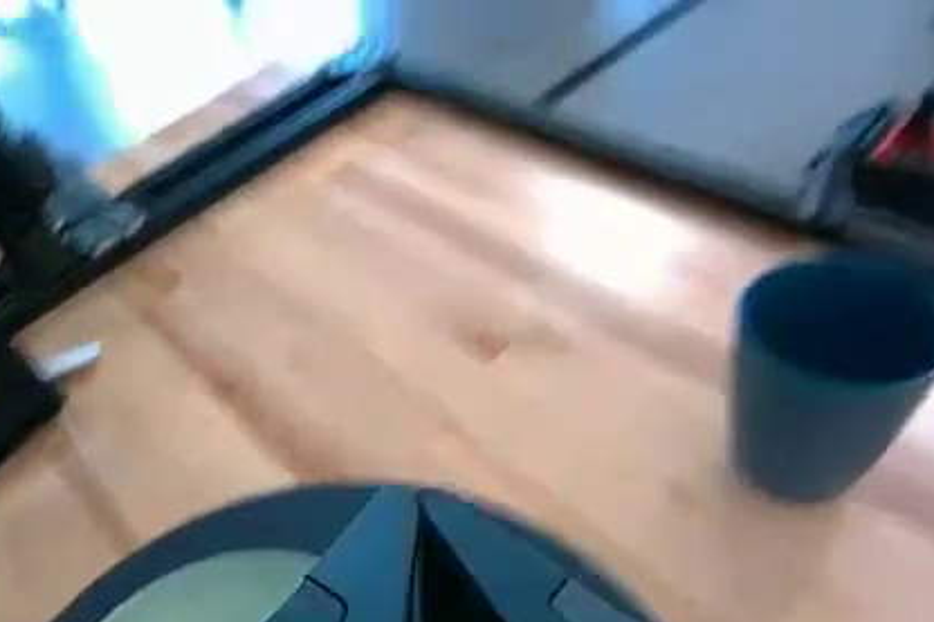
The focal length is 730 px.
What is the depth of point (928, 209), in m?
0.45
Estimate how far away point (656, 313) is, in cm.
45.7
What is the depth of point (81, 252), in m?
0.60
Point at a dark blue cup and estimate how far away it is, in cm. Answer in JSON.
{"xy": [847, 337], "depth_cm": 33.2}
